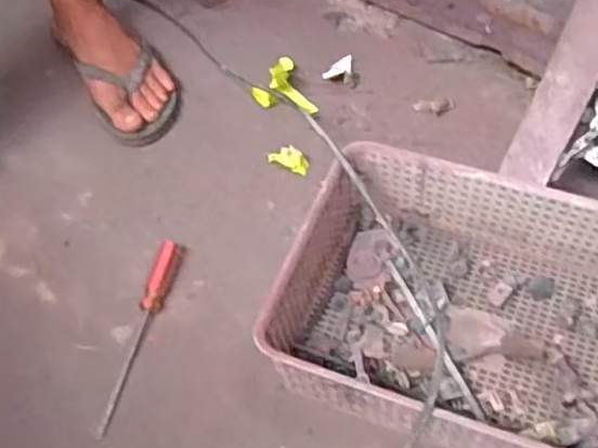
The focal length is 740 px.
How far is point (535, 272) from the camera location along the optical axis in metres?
0.769

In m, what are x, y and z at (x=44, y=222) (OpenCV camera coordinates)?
(-0.288, -0.001, 0.854)

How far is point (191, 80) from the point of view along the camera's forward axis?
99.2cm

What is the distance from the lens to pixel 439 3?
104.3cm

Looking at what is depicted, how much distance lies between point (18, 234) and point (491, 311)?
20.77 inches

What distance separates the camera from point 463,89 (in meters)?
0.960

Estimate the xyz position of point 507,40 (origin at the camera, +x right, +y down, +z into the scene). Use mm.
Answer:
(283, -248, 986)

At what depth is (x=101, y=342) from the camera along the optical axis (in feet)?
2.453

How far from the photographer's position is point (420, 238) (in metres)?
0.799

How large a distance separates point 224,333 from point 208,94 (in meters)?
0.363

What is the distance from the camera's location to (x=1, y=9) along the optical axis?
3.522 ft

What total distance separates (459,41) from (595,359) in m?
0.489

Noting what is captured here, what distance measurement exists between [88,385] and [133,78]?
0.404 m

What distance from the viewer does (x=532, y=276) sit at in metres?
0.764

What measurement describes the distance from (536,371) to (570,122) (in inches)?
9.58

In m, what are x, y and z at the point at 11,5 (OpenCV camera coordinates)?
(-0.408, -0.311, 1.074)

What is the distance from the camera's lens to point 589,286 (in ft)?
2.481

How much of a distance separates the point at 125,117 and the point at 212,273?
0.808 ft
